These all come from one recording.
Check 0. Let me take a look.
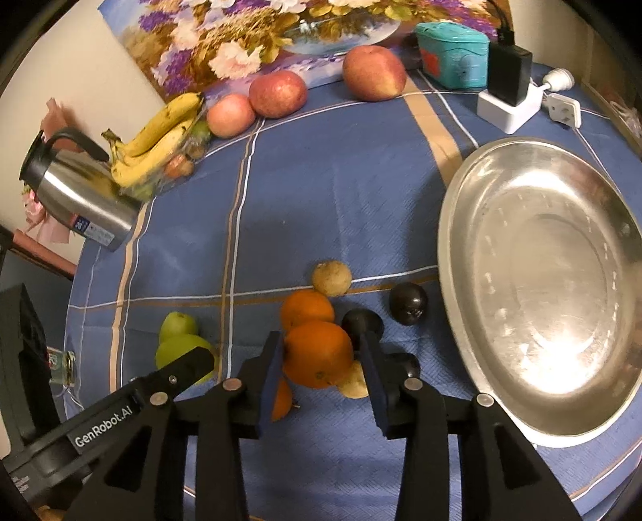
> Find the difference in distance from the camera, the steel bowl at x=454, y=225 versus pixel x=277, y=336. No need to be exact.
3 cm
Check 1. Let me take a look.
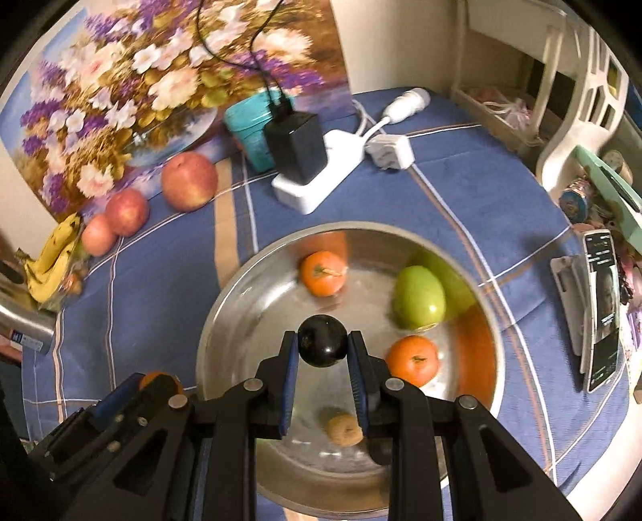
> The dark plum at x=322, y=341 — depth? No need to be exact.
11 cm
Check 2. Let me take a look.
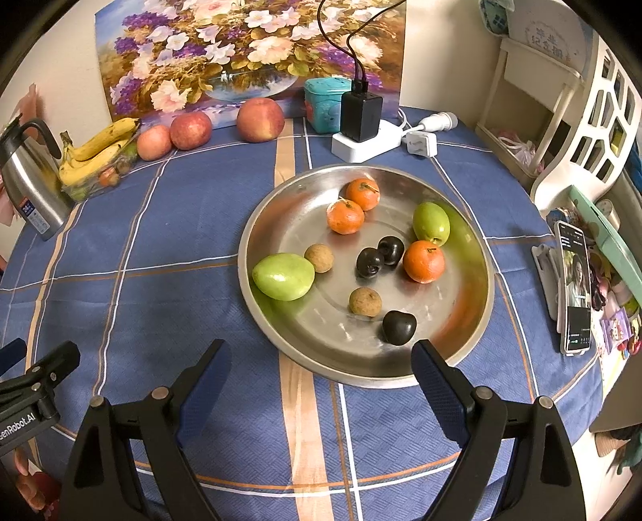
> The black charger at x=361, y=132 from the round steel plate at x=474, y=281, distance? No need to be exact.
23 cm
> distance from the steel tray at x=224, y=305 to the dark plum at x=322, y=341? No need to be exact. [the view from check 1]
12 cm
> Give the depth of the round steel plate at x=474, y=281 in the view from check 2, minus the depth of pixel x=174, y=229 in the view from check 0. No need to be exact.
-7 cm
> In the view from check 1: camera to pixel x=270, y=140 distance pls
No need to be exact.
20 cm
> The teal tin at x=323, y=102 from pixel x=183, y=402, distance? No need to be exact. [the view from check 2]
39 cm
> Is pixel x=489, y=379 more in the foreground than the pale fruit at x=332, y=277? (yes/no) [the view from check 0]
yes
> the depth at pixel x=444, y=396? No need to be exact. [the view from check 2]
7 cm
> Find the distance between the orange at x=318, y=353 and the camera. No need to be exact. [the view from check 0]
11 cm
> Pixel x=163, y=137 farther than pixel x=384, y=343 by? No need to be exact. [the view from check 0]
11 cm
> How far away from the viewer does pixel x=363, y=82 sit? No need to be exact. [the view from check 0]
21 cm
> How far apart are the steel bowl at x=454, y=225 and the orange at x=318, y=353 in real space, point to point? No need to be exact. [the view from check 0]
11 cm
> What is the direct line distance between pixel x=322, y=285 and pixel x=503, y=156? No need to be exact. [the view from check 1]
33 cm
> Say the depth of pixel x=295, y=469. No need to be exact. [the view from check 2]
14 cm
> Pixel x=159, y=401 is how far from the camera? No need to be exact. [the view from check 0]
6 cm
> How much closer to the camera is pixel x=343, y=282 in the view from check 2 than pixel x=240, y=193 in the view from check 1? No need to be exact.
6 cm
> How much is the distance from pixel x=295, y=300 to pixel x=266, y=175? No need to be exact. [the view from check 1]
18 cm
